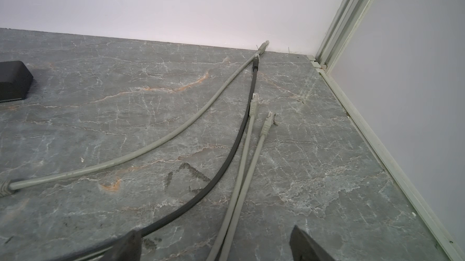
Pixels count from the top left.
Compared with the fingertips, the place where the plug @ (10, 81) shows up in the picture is higher.
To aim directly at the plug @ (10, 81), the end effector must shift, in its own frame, up.
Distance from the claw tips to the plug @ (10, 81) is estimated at 30.0 centimetres.
